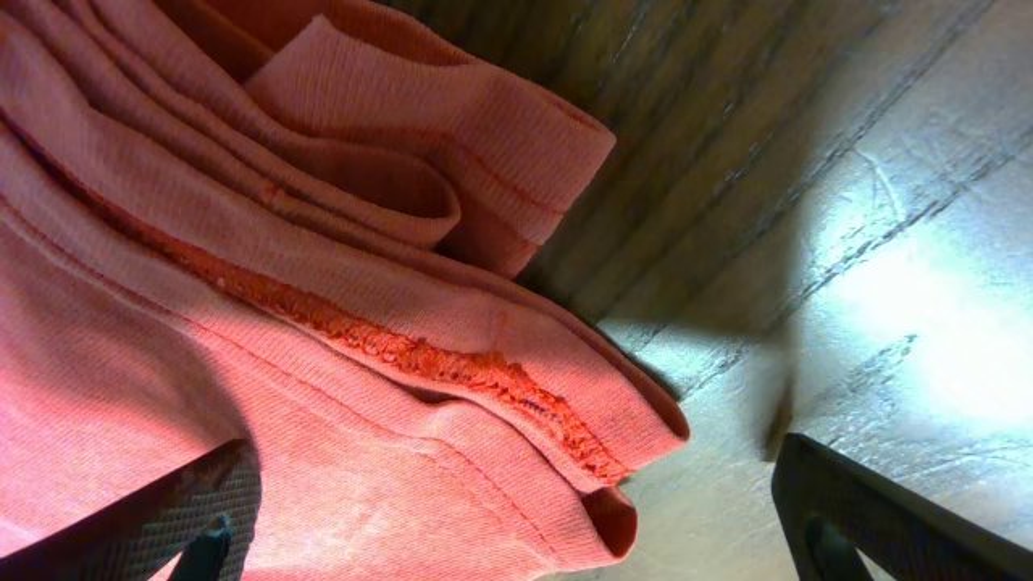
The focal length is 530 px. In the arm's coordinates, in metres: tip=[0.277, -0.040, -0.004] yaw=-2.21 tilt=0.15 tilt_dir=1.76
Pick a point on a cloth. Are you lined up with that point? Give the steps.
Cloth: pixel (292, 179)
Going straight down, the gripper lands at: (512, 472)
Error right in the picture ≈ -0.023 m
Error up in the picture ≈ 0.059 m
Picture right, in the arm's axes = (cos(yaw), sin(yaw)) = (cos(-2.21), sin(-2.21)) = (-0.597, -0.803)
Picture up, in the arm's axes = (-sin(yaw), cos(yaw)) = (0.803, -0.597)
Move = error right × picture right + error up × picture up = -0.023 × (-0.597, -0.803) + 0.059 × (0.803, -0.597) = (0.061, -0.017) m
Target = tip + move = (0.277, -0.040) + (0.061, -0.017) = (0.338, -0.057) m
Length of the move = √(0.061² + (-0.017)²) = 0.063 m
Lined up (within 0.02 m)? 0.063 ≥ 0.02, so no
